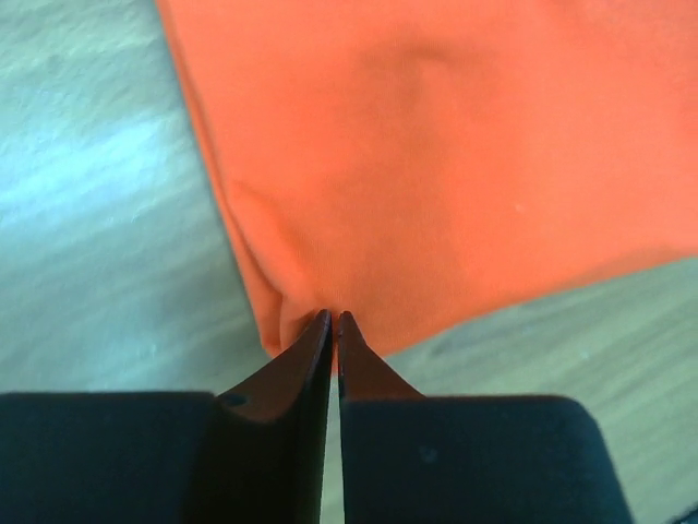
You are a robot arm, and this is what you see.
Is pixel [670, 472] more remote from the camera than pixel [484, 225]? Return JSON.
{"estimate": true}
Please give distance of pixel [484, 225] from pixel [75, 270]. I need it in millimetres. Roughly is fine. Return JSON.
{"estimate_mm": 143}
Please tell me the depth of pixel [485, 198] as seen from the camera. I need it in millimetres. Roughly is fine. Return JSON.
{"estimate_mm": 162}
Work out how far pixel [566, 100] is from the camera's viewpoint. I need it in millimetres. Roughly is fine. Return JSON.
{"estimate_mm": 161}
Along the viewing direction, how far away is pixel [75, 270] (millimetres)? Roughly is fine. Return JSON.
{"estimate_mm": 134}
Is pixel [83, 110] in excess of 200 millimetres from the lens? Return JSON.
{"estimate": false}
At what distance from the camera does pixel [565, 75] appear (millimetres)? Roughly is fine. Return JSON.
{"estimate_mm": 158}
